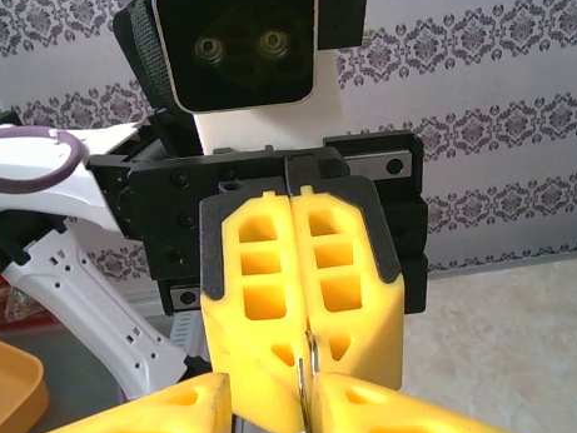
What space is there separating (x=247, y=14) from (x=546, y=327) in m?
0.659

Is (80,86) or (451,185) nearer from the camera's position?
(80,86)

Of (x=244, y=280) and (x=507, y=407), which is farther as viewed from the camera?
(x=507, y=407)

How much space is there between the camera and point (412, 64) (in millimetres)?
650

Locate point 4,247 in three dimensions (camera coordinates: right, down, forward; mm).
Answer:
(-252, 27, 424)

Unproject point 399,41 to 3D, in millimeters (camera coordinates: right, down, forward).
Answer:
(143, -224, 633)

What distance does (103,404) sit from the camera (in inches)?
26.64

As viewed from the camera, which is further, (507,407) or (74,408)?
(74,408)

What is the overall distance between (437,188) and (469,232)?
106 millimetres

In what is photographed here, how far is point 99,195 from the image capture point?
30.3 centimetres

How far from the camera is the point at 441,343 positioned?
0.665m

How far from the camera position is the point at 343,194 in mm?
144

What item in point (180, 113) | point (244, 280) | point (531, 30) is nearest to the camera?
point (244, 280)

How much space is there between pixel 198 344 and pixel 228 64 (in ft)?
2.145

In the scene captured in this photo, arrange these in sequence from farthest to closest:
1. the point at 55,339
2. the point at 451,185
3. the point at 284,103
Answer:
the point at 55,339 > the point at 451,185 > the point at 284,103

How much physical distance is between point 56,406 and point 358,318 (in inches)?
28.15

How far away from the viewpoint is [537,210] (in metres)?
0.786

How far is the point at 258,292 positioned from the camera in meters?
0.122

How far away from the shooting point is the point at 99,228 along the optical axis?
787 mm

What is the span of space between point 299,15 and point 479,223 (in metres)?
0.729

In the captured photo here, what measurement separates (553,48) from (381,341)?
2.186 feet

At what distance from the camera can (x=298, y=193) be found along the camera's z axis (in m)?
0.146

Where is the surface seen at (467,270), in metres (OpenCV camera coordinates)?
(0.291, 0.089, 0.812)
